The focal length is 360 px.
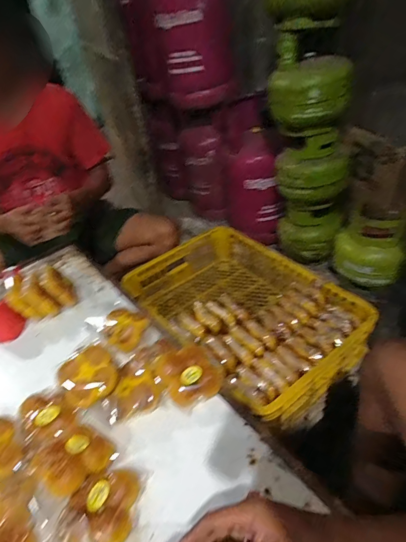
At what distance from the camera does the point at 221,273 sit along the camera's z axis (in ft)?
4.05

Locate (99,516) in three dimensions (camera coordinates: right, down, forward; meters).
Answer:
(-0.165, 0.390, 0.571)

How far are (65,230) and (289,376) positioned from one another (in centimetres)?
70.0

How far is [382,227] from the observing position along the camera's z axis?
114.9 cm

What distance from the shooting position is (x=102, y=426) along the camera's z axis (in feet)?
2.24

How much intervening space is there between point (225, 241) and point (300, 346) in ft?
1.53

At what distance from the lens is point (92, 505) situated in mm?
577

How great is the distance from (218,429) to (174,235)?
2.249 ft

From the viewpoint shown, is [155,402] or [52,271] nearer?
[155,402]

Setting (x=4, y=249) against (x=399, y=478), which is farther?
(x=4, y=249)

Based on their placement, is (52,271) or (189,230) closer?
(52,271)

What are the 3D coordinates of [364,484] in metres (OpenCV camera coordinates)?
(0.264, 0.348, 0.586)

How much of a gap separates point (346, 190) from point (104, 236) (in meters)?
0.88

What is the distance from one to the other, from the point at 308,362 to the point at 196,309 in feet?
1.03

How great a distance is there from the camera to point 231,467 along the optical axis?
63.2 centimetres

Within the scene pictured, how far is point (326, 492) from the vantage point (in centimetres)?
58.2

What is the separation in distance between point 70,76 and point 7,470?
2173mm

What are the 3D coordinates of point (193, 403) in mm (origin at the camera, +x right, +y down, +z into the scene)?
(-18, 261, 706)

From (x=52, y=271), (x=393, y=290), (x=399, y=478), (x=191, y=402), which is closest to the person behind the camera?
(x=399, y=478)

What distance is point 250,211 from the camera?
1.56 metres

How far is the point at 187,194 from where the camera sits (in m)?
1.96

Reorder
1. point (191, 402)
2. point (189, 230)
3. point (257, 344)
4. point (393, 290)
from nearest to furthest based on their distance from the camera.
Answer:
1. point (191, 402)
2. point (257, 344)
3. point (393, 290)
4. point (189, 230)

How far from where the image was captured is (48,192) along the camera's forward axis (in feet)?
3.83
